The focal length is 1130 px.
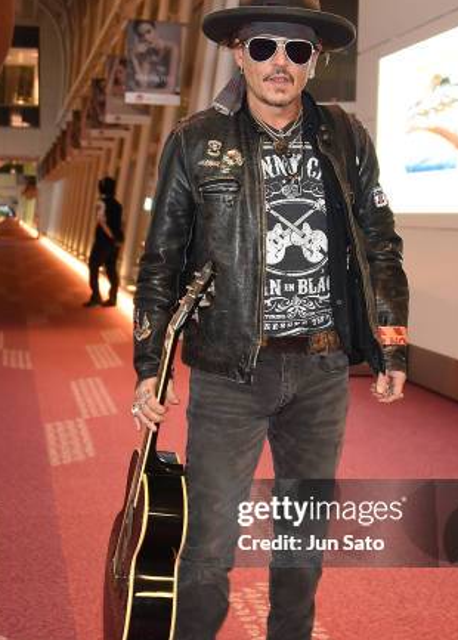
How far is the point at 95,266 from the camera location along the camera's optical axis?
50.1 ft

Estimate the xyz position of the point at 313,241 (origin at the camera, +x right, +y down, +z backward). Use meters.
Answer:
(0.19, -0.18, -2.56)

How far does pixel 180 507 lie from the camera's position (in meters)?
2.38

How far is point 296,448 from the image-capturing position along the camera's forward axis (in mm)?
2672

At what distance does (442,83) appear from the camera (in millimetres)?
8393

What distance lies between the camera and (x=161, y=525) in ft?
7.74

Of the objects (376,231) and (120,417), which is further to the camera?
(120,417)

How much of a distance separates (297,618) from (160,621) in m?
0.56

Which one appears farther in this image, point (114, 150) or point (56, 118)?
point (56, 118)

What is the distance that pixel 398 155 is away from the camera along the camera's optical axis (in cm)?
938

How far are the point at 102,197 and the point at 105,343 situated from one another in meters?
3.94

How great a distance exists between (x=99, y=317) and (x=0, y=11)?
21112 millimetres

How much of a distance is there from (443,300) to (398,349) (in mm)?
5853

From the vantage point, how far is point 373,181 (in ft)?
8.93

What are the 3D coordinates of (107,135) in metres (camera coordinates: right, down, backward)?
(-2.70, -4.09, -25.42)

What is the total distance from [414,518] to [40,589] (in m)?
2.09

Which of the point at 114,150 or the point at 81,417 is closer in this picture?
the point at 81,417

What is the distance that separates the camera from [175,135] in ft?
8.41

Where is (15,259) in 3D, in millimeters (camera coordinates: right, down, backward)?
(-5982, -1691, -32038)

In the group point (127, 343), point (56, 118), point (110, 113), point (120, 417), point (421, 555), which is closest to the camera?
point (421, 555)

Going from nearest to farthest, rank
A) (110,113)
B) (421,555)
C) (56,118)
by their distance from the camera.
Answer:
(421,555) → (110,113) → (56,118)

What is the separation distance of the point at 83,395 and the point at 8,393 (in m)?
0.53

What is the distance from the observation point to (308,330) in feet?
8.45
